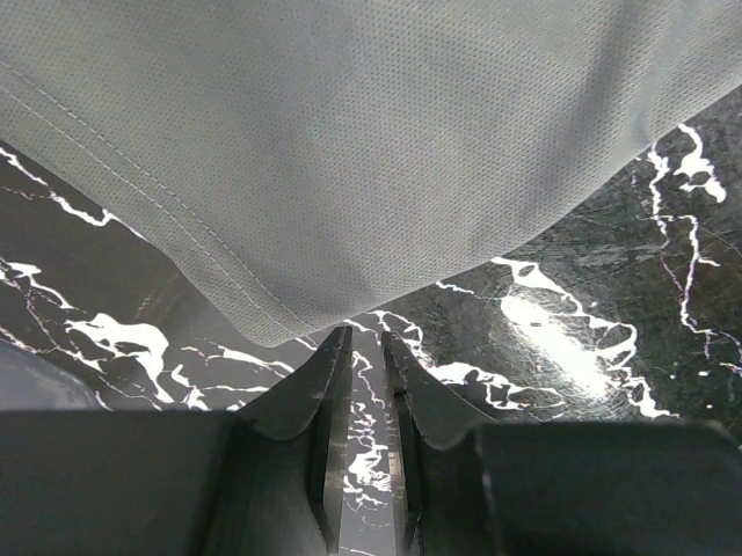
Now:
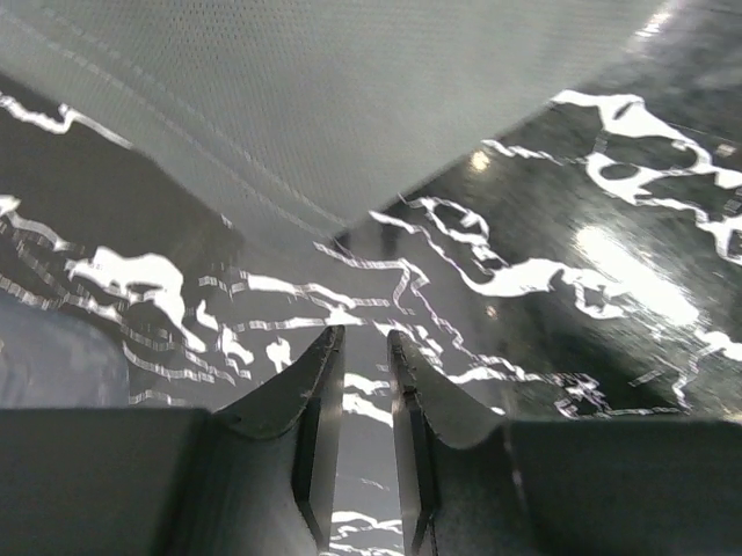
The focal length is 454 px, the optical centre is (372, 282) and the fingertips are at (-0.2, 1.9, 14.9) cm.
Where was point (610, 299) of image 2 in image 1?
[509, 395]
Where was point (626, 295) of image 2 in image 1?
[522, 393]
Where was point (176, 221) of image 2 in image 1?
[174, 304]
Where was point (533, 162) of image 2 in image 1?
[462, 296]
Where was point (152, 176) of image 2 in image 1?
[163, 268]
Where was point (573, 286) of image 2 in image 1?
[483, 384]
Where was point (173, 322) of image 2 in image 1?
[149, 377]
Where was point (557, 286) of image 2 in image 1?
[469, 382]
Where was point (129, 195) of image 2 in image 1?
[139, 278]
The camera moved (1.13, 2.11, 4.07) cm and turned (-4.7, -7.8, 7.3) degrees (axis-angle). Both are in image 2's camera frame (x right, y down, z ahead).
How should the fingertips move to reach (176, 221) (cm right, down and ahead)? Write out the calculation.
Same point in image 1: (174, 304)
Lens distortion: small
Without the rotation = (174, 304) rotated by (4.7, 7.8, -7.3) degrees = (246, 287)
Parallax in x = 246 - 176 = 70 px
Pixels from centre = 246 - 372 = -126 px
Depth = (focal length * move right - pixels from centre * move ahead) / parallax = (454 * 1.13 - (-126) * 4.07) / 70 = (513.02 - (-512.82)) / 70 = 1025.84 / 70 = 14.7 cm
Right of the camera = (x - centre x) * depth / focal length = (176 - 372) * 14.7 / 454 = -6.3 cm
Down from the camera = (y - centre y) * depth / focal length = (221 - 282) * 14.7 / 454 = -2.0 cm
Offset = (right, down, depth) - fingertips = (-6.3, -2.0, 14.7) - (-0.2, 1.9, 14.9) = (-6.1, -3.9, -0.2) cm
Is that point where the fingertips would close? no
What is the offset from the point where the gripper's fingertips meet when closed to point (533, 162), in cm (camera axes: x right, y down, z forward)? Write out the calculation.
Same point in image 1: (462, 296)
Lens distortion: small
Without the rotation = (462, 296) rotated by (4.7, 7.8, -7.3) degrees = (527, 243)
Parallax in y = 243 - 162 = 81 px
Pixels from centre = 243 - 282 = -39 px
Depth = (focal length * move down - pixels from centre * move ahead) / parallax = (454 * 2.11 - (-39) * 4.07) / 81 = (957.94 - (-158.73)) / 81 = 1116.67 / 81 = 13.8 cm
Right of the camera = (x - centre x) * depth / focal length = (533 - 372) * 13.8 / 454 = 4.9 cm
Down from the camera = (y - centre y) * depth / focal length = (162 - 282) * 13.8 / 454 = -3.6 cm
Offset = (right, down, depth) - fingertips = (4.9, -3.6, 13.8) - (-0.2, 1.9, 14.9) = (5.1, -5.5, -1.1) cm
Is that point where the fingertips would close? no
